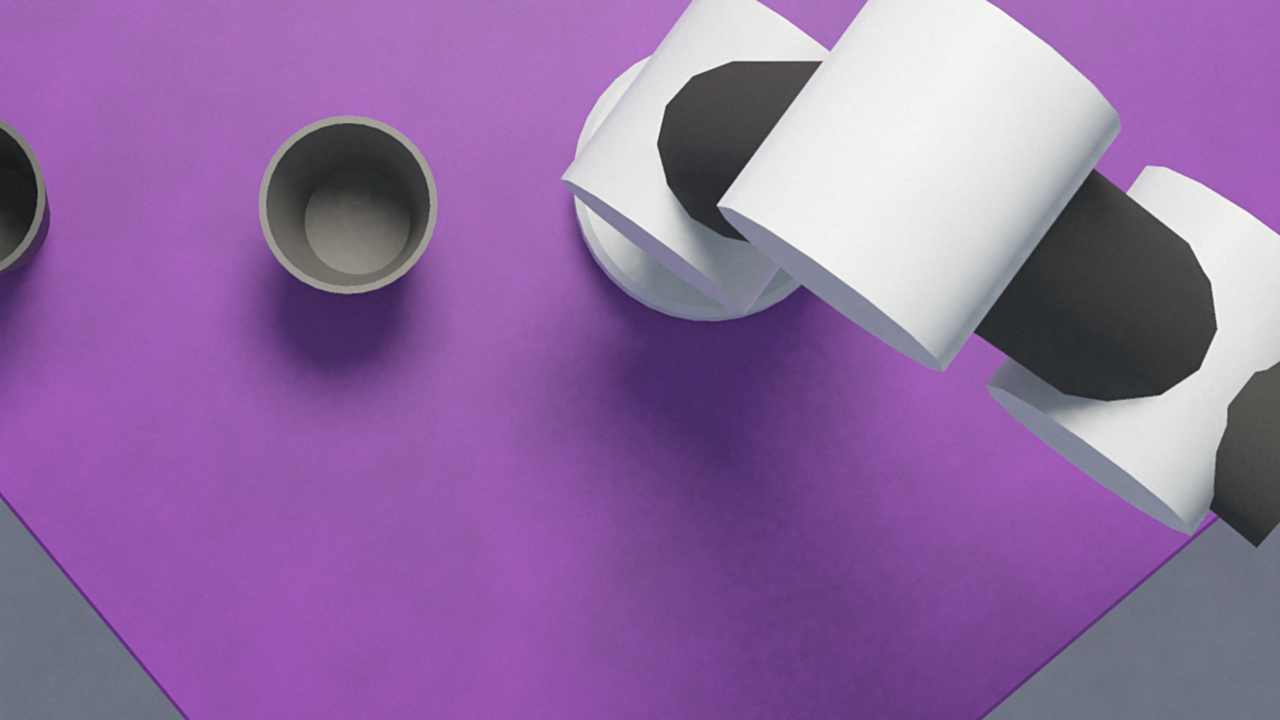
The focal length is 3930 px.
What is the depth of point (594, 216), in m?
1.706
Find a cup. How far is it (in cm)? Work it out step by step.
Location: (348, 204)
Opposite edges: (259, 205), (436, 205)
Apparent size = 436 - 259 = 177 px
Physical size ~ 7.4 cm
Depth = focal length * physical size / apparent size = 3930 * 7.4 / 177 = 164.3 cm
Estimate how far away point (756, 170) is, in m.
1.273
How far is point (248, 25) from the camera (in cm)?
174.2
